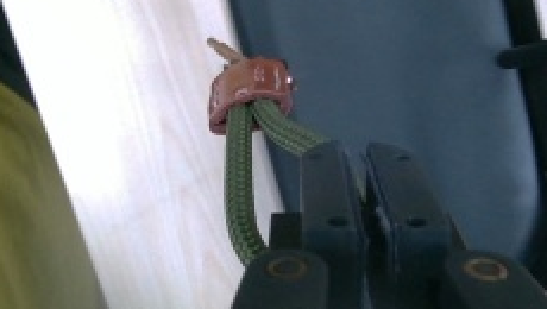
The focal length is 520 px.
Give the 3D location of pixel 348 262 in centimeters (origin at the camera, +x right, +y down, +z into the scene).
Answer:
(1.1, 1.6, 7.8)

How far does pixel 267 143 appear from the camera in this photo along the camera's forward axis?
1.015ft

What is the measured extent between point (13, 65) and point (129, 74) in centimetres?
13.0

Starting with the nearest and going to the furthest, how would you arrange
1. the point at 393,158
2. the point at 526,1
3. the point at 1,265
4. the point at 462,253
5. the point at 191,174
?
the point at 462,253 → the point at 393,158 → the point at 526,1 → the point at 191,174 → the point at 1,265

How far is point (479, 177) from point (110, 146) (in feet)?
0.724

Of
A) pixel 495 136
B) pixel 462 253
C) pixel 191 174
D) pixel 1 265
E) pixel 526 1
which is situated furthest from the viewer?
pixel 1 265

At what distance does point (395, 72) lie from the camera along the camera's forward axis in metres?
0.294

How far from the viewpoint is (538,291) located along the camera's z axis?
6.3 centimetres

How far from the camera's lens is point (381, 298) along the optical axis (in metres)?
0.084

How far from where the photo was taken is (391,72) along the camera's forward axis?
0.966 feet

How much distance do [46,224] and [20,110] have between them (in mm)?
86

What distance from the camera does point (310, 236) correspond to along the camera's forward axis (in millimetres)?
78

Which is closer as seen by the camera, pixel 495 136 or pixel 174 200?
pixel 495 136

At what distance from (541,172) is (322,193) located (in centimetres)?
25.2

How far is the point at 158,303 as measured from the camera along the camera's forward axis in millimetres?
330

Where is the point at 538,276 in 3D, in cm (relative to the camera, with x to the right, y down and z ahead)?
(15.5, 7.2, 29.2)

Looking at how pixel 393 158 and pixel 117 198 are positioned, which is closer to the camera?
pixel 393 158

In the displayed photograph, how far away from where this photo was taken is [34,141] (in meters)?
0.380

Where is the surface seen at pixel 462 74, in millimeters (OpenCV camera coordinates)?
(109, -46, 290)

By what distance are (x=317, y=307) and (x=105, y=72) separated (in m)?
0.278

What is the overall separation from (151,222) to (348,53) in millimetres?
157

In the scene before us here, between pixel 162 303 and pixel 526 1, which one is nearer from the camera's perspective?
pixel 526 1

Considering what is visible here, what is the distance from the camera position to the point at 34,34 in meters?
0.312
